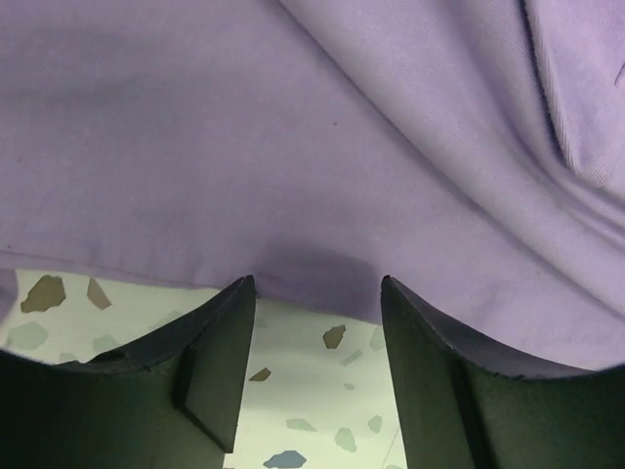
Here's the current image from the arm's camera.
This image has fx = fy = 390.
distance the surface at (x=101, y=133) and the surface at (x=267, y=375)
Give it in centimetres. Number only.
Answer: 11.6
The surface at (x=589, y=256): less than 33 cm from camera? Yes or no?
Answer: Yes.
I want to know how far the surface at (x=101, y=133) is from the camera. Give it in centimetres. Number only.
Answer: 13.4
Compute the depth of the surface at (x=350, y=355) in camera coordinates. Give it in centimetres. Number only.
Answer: 17.1
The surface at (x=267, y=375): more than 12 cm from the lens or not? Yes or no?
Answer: Yes.
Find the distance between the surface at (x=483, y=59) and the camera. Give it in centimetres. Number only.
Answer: 14.1
